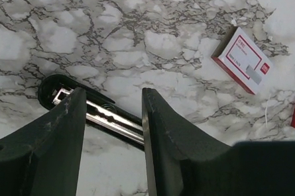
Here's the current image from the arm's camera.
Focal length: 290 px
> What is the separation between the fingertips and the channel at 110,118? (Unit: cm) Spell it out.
eight centimetres
